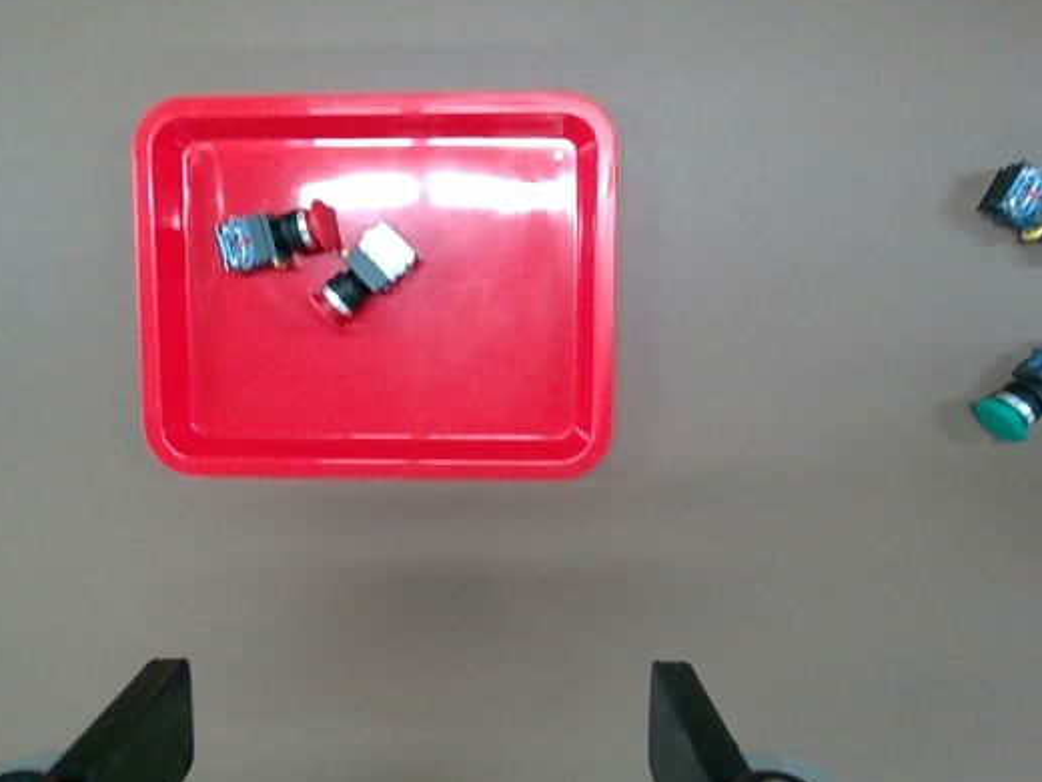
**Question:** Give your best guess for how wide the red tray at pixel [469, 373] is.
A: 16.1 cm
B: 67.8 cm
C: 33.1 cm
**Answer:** C

